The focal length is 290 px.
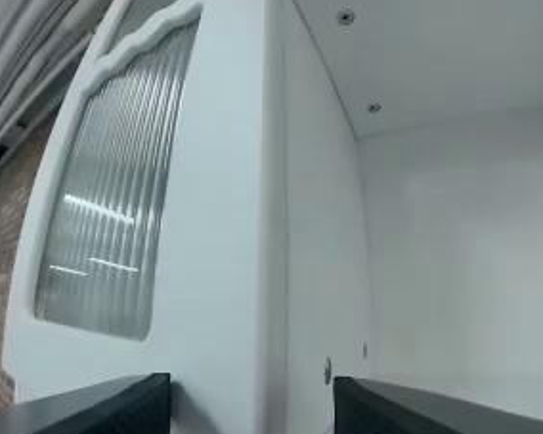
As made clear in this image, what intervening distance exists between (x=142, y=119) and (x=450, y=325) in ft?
1.11

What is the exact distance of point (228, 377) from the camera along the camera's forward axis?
0.09 m

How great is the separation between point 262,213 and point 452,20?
247mm

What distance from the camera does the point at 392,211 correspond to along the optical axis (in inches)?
12.56

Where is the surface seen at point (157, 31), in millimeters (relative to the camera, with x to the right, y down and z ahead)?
(-99, -165, 222)

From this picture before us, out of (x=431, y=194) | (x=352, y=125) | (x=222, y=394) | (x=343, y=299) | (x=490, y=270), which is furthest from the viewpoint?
(x=352, y=125)

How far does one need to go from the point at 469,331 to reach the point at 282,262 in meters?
0.25

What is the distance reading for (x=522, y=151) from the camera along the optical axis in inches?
10.49

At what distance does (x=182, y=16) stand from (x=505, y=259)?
37.6cm

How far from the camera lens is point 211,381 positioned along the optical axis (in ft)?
0.32

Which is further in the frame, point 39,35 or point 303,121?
point 39,35

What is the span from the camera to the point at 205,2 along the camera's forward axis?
19.5 centimetres

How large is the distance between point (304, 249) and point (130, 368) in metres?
0.11

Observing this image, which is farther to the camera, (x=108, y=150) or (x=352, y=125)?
(x=352, y=125)

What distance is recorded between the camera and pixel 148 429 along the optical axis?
7.1 cm

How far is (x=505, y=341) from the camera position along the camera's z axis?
225 mm

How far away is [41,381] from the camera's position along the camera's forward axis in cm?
16.3

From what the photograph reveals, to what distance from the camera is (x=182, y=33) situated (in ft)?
0.70

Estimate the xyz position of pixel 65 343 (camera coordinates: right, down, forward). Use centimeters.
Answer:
(-13.6, 8.2, 15.5)

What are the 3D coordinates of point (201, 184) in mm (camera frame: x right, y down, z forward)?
(-32, -15, 129)

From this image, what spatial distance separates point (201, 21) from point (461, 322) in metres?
0.35

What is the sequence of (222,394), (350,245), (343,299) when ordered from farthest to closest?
(350,245)
(343,299)
(222,394)

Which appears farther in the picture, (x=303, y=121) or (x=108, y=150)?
(x=108, y=150)
